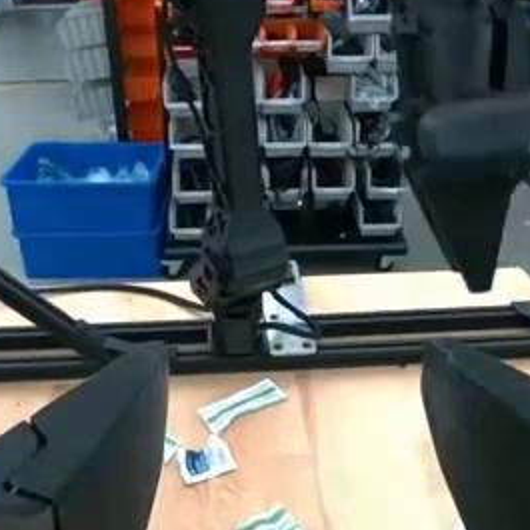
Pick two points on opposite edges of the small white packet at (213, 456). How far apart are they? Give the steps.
True size ≈ 4.9 cm
Endpoints: (181, 468), (231, 450)
Size in pixels = sqrt((231 - 181)^2 + (468 - 450)^2) = 53 px
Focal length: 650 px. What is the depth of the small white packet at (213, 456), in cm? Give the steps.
Depth = focal length * true size / size in pixels = 650 * 4.9 / 53 = 60.1 cm
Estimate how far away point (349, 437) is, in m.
0.610
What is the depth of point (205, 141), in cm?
59.7
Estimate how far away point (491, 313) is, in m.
0.747
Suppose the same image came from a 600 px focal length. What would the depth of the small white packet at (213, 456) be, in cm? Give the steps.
Depth = focal length * true size / size in pixels = 600 * 4.9 / 53 = 55.5 cm
